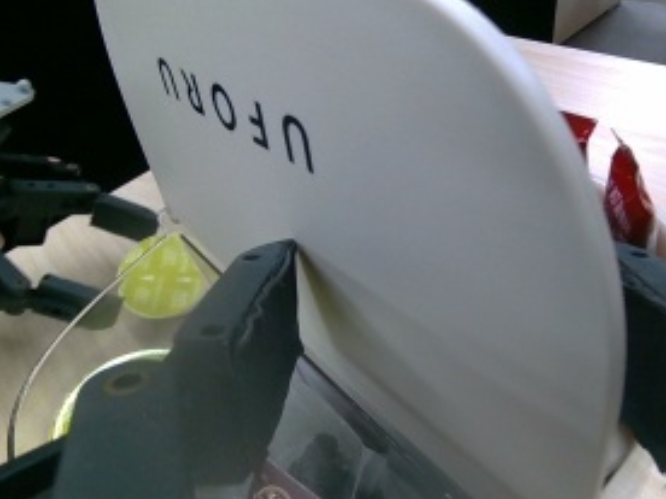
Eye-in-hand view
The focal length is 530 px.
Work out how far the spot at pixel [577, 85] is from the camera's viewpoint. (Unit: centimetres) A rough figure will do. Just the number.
41
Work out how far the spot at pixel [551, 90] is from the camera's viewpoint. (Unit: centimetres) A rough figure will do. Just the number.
42
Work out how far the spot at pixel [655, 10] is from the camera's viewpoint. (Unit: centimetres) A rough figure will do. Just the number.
176
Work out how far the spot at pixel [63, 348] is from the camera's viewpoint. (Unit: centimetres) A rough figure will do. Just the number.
36
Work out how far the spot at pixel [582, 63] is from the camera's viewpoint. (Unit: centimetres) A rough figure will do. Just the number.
44
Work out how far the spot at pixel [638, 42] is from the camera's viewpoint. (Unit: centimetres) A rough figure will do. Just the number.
163
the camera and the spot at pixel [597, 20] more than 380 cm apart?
no
